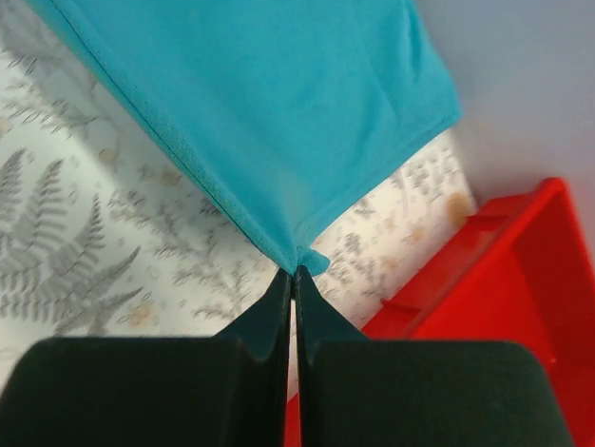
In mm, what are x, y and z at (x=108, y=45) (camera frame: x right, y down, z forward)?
(-116, -110, 228)

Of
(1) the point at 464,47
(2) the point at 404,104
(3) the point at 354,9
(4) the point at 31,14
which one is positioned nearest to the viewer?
(4) the point at 31,14

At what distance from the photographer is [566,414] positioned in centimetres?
44.2

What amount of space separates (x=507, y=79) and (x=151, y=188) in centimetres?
34.2

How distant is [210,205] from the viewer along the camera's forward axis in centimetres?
27.7

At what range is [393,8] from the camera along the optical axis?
33.6 centimetres

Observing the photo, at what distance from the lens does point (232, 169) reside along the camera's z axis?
259mm

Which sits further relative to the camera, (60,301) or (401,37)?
(401,37)

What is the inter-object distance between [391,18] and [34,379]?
378 mm

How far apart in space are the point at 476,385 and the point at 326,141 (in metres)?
0.287

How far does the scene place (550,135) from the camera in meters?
0.362

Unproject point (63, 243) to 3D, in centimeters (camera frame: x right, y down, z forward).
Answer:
(-14.6, 1.3, 23.0)

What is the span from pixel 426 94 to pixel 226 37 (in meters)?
0.198

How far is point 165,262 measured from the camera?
260 millimetres

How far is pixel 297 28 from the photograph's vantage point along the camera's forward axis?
29.4 cm

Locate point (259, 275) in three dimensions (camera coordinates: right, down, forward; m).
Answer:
(-0.030, 0.041, 0.295)

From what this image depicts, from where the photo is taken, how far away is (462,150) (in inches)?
16.43

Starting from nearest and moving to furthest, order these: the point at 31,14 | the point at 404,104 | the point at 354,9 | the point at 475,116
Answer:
the point at 31,14 → the point at 354,9 → the point at 404,104 → the point at 475,116

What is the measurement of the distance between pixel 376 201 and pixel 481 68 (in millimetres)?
174

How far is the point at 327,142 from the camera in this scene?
307 mm

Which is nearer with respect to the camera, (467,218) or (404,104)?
(404,104)

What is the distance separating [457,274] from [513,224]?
7.6 cm

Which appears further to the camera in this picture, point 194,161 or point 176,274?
point 176,274
